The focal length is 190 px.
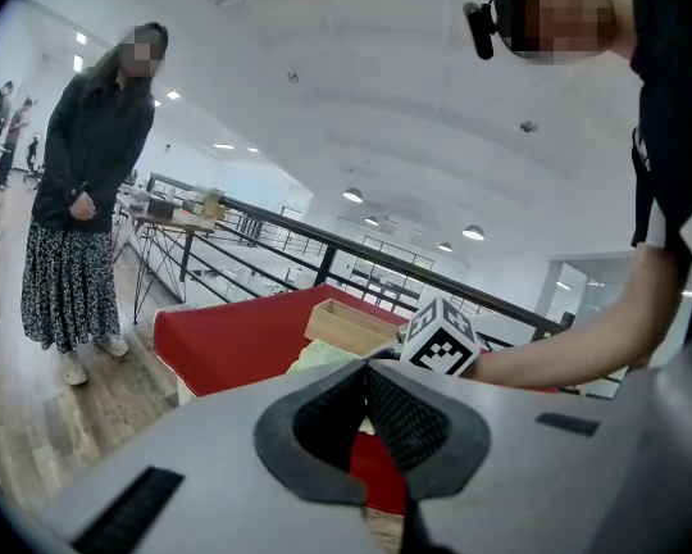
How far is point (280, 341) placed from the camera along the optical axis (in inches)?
15.88

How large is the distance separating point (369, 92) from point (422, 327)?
3855 mm

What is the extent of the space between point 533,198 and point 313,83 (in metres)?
4.94

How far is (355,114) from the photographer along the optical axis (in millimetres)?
3045

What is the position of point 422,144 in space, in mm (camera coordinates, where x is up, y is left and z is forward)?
(2577, -1458, 3088)

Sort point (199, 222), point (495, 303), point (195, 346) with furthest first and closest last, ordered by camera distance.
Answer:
point (199, 222), point (495, 303), point (195, 346)

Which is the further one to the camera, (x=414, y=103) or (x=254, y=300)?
(x=414, y=103)

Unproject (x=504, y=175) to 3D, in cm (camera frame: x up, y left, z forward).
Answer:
(191.8, -301.5, 271.3)

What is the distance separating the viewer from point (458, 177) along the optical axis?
11.385ft

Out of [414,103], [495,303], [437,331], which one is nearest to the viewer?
[437,331]

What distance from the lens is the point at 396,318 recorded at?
977 millimetres

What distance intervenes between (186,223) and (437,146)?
4.00 m

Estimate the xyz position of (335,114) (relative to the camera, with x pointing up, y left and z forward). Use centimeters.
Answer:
(333.6, 28.3, 323.3)

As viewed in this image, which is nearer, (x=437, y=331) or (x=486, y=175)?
(x=437, y=331)

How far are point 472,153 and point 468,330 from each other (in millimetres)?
4012

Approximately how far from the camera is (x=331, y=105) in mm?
3019

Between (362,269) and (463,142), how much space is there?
4.96 metres

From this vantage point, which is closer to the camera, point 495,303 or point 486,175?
point 495,303

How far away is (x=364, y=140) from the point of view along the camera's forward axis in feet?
11.97

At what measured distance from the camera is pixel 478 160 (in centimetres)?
276.8

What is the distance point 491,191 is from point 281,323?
475.9cm

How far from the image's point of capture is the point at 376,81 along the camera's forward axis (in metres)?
2.16

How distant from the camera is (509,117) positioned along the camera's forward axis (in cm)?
166.1
